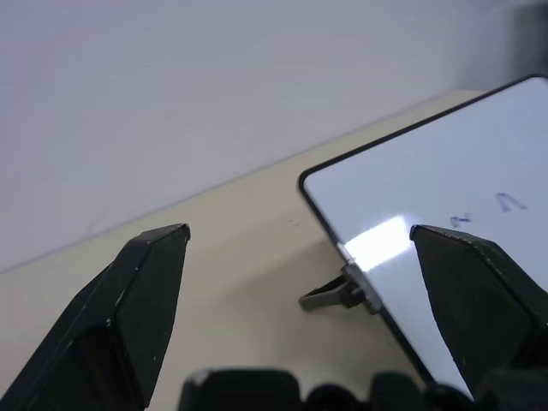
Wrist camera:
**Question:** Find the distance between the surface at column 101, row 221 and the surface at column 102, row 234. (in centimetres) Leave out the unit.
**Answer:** 2.2

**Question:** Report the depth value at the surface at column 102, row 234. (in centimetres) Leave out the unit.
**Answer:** 53.7

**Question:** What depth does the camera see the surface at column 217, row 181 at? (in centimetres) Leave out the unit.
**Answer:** 58.1

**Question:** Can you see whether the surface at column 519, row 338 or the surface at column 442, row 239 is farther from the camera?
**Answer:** surface at column 442, row 239

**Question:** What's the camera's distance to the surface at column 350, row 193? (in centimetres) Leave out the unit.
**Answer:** 22.3

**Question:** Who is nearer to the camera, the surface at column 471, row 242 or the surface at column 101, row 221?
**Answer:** surface at column 471, row 242

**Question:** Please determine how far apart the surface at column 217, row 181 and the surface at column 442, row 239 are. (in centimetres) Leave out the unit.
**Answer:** 51.5

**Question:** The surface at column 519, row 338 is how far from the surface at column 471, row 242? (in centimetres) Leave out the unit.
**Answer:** 2.2

